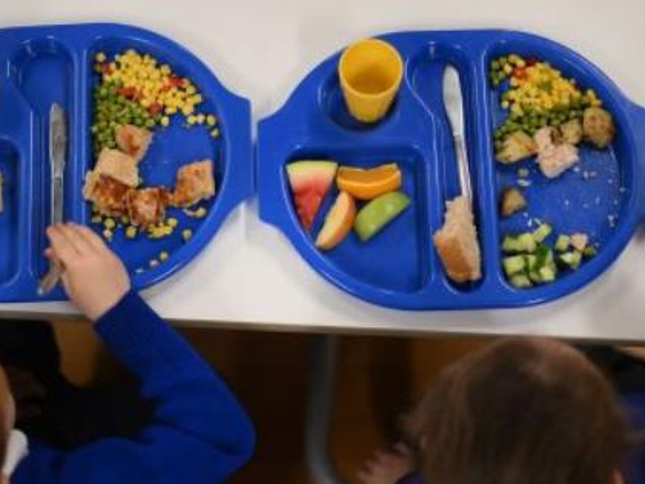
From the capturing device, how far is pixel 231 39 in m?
1.08

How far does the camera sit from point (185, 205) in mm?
1014

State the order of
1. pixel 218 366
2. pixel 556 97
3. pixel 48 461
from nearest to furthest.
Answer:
pixel 48 461 → pixel 556 97 → pixel 218 366

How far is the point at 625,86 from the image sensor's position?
108 cm

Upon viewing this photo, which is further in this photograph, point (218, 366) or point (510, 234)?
point (218, 366)

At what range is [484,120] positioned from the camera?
1044 mm

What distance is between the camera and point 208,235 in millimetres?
974

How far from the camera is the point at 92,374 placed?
162cm

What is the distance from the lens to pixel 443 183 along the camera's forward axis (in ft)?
3.39

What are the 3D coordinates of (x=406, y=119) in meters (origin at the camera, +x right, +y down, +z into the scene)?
(0.11, -0.17, 1.04)

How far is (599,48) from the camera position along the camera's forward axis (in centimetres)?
110

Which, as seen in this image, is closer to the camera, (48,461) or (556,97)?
(48,461)

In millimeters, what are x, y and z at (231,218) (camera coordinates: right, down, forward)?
(-124, -31, 1009)

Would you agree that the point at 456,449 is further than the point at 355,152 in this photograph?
No

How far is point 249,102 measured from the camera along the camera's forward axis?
3.41 feet

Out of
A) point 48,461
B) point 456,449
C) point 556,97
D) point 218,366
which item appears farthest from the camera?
point 218,366

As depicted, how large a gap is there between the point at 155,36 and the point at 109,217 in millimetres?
270

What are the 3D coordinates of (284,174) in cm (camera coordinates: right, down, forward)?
(-5, -9, 101)

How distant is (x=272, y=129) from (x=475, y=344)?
0.86 m

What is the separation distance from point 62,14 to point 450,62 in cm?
58

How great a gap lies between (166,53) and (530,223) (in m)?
0.56

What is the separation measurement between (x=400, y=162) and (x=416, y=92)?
10 centimetres

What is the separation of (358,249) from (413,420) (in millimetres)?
241
